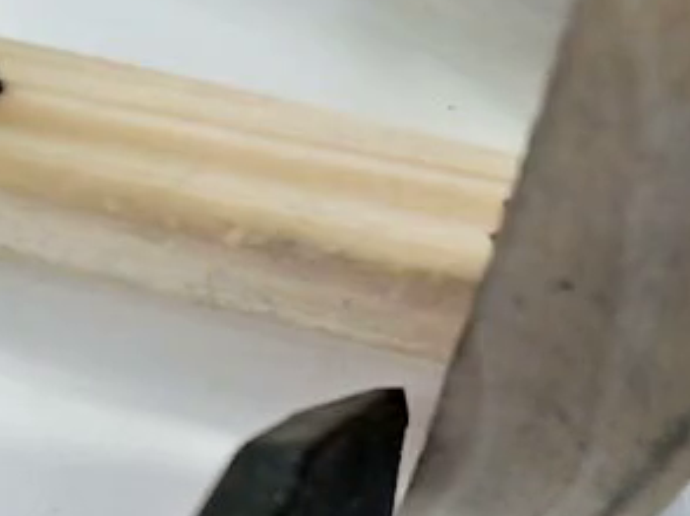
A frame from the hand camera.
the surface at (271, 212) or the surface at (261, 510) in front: surface at (261, 510)
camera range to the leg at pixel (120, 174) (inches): 4.3
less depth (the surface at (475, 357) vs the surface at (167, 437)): surface at (475, 357)
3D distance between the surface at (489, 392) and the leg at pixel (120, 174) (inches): 2.5
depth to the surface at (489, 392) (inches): 2.9
